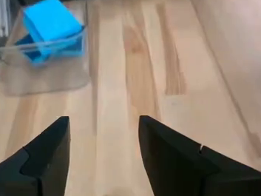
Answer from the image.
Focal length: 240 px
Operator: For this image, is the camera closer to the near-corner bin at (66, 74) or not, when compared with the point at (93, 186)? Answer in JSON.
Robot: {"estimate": false}
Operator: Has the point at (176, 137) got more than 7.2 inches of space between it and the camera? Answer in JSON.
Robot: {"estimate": false}
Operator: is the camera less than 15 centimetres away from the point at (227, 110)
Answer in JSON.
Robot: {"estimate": false}
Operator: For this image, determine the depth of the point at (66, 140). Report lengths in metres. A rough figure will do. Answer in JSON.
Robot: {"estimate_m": 0.09}
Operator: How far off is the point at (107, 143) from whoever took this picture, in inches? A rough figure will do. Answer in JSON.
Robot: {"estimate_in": 12}
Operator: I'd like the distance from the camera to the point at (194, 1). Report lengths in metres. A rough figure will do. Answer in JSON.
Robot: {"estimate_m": 0.50}
